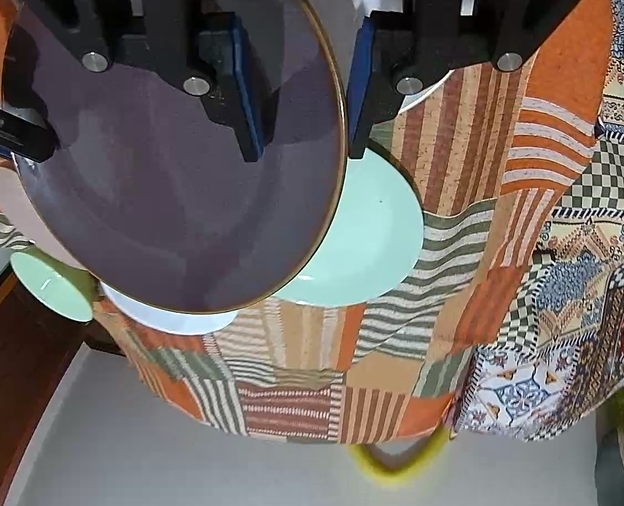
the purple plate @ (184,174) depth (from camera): 14.1 cm.
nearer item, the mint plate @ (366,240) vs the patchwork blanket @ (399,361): The mint plate.
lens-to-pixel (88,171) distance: 14.9 cm.
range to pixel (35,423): 146.2 cm.
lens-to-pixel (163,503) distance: 118.3 cm.
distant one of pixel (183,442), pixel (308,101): Pixel (183,442).
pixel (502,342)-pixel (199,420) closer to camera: Pixel (502,342).
